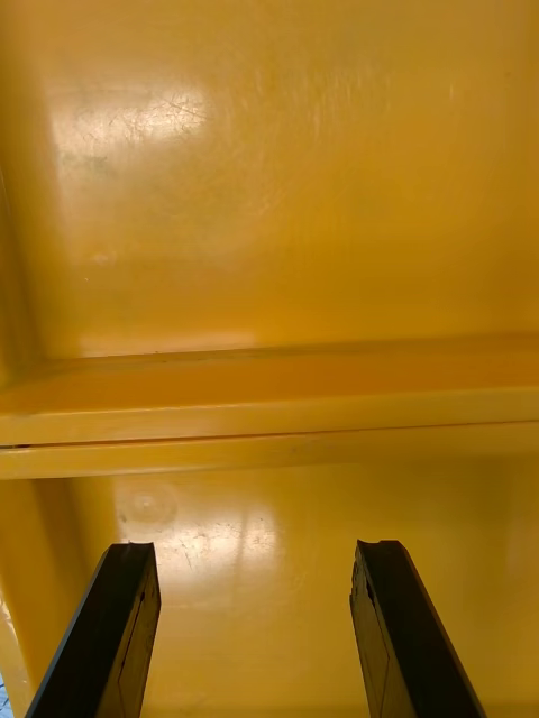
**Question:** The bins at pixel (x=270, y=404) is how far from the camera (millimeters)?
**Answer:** Approximately 183 mm

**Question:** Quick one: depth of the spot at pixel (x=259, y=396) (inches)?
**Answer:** Approximately 7.4 in

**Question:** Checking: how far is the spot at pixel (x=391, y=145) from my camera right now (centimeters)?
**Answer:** Approximately 21.2 cm

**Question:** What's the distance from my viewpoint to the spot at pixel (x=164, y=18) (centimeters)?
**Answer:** Approximately 20.2 cm

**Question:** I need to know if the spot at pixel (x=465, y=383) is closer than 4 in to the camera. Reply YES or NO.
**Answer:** NO

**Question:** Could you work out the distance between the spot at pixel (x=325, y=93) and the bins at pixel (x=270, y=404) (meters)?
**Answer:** Approximately 0.149 m

